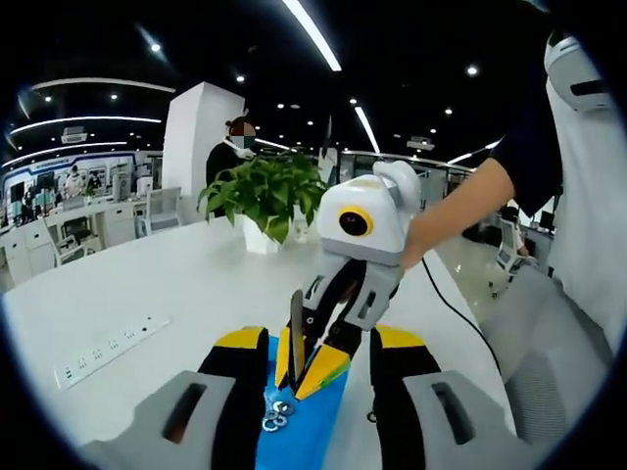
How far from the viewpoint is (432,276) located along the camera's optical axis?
1.795ft

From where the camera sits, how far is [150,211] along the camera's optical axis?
5.755 feet

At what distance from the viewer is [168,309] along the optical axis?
0.31m

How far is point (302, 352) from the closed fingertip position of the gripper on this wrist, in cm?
3.6

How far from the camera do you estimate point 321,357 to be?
0.417 feet

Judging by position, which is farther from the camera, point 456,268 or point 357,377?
point 456,268

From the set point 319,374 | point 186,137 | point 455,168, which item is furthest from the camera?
point 455,168

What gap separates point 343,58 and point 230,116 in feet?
6.71

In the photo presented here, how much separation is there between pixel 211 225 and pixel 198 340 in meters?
0.82

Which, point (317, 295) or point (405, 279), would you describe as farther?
point (405, 279)

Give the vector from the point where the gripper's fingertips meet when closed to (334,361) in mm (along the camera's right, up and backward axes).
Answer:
(8, -29, -8)

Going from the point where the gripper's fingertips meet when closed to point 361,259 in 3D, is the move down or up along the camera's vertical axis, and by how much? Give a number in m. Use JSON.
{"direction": "up", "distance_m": 0.036}

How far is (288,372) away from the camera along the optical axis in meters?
0.12

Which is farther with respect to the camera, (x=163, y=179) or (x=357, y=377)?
(x=163, y=179)

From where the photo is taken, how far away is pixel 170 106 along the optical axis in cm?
243.0

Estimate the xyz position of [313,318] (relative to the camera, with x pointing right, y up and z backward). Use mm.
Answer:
(-3, -66, -156)

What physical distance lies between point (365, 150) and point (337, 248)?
6028 millimetres

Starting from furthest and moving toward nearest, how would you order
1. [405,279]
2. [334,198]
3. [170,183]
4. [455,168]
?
[455,168] > [170,183] > [405,279] > [334,198]

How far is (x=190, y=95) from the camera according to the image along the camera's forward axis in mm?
2245

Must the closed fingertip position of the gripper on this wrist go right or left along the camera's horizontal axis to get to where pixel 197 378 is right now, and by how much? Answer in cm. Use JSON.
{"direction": "left", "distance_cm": 4.4}

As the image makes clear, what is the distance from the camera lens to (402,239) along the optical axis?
0.15m

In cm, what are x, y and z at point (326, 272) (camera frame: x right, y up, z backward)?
(0.8, -3.3, -18.2)

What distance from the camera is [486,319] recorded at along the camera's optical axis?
58.37 inches

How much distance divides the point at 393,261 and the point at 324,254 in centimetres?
6.5

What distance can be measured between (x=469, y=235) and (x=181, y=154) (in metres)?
6.30

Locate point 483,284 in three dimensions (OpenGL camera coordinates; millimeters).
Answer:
(2376, -703, -2200)

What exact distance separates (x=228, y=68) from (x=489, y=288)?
16.528 ft
